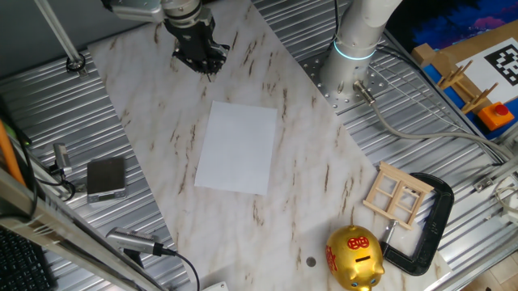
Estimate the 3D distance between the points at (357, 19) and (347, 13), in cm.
4.1
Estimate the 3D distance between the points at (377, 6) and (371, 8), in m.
0.015
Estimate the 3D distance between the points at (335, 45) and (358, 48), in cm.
8.2
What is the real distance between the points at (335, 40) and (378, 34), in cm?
13.1
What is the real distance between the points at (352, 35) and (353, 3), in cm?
8.9
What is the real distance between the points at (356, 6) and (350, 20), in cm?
5.0
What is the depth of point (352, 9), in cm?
96.1
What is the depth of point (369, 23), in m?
0.953
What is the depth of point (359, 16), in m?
0.950
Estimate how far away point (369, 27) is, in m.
0.967
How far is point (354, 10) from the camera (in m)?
0.955
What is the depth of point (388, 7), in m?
0.916
